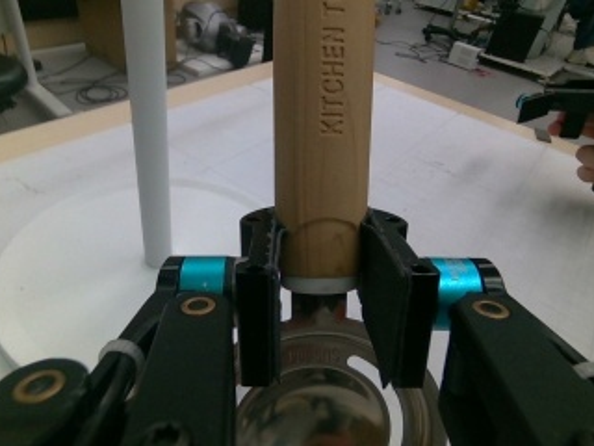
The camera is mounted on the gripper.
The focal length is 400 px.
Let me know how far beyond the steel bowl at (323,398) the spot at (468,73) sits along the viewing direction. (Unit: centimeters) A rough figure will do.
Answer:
297 cm
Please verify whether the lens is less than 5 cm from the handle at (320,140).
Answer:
Nope
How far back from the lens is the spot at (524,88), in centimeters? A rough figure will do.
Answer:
298 cm
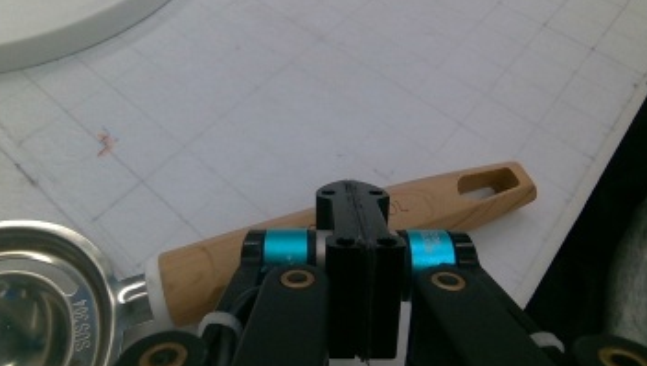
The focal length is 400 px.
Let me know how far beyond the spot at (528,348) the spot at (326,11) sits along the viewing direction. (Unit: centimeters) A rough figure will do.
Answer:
14 cm
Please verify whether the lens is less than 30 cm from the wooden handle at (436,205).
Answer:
Yep
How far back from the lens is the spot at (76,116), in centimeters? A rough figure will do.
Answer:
15 cm
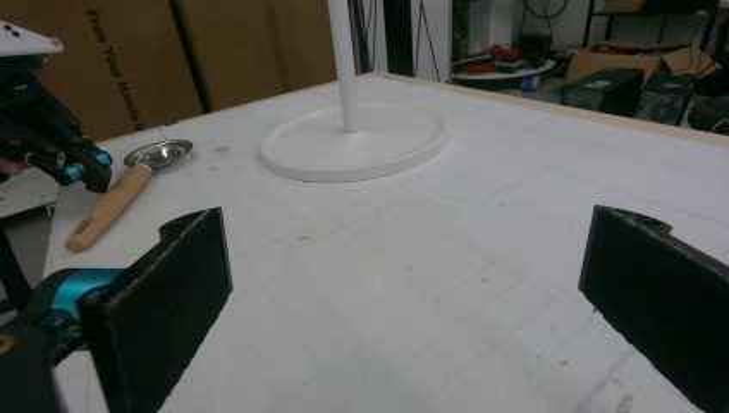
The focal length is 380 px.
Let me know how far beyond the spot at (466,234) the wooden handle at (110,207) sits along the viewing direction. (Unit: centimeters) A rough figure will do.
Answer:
7 cm
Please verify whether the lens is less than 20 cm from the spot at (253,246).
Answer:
Nope
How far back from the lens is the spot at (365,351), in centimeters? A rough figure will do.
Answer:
18 cm
